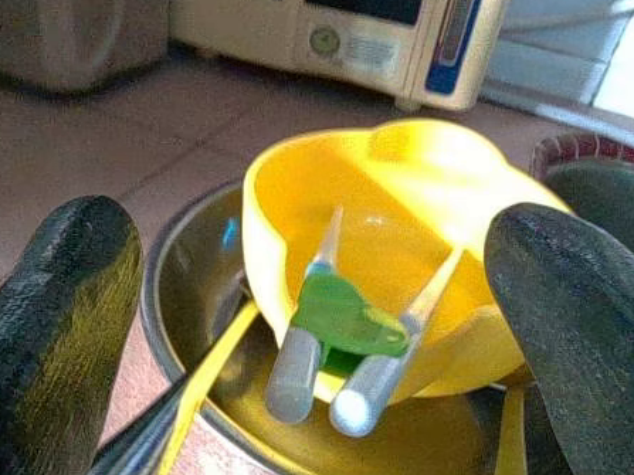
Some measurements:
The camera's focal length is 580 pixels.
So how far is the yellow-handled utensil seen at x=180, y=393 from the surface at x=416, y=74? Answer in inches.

Roughly 10.7 in.

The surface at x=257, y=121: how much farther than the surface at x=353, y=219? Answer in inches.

Roughly 4.5 in.

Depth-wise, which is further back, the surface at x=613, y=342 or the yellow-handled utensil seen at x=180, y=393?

The yellow-handled utensil seen at x=180, y=393.

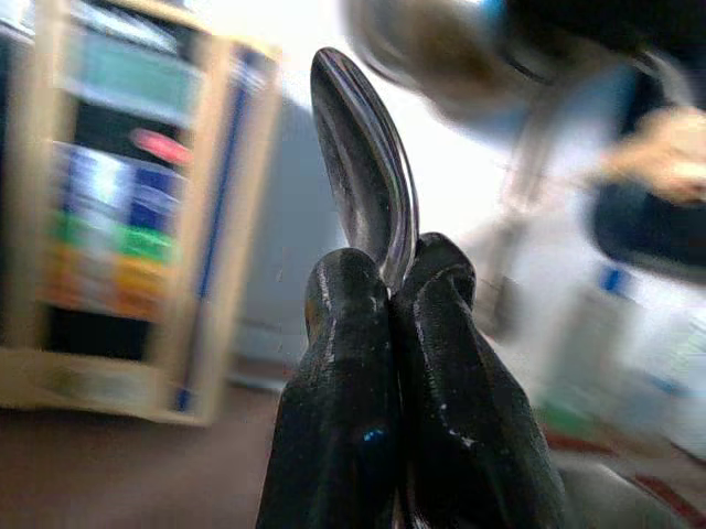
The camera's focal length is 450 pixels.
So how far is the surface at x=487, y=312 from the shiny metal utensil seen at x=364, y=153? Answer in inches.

Roughly 18.1 in.

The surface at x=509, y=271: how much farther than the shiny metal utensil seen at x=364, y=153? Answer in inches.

Roughly 16.6 in.

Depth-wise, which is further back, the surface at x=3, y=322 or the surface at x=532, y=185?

The surface at x=532, y=185.

